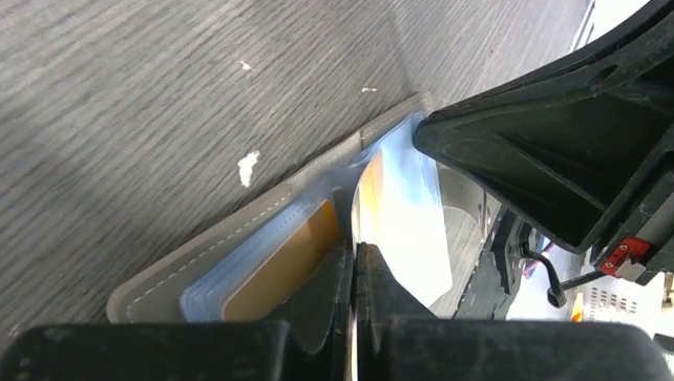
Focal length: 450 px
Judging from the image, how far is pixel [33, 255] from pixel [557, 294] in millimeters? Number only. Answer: 363
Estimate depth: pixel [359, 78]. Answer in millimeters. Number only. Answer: 166
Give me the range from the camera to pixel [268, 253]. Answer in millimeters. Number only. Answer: 132
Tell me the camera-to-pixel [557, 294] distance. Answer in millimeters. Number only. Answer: 354
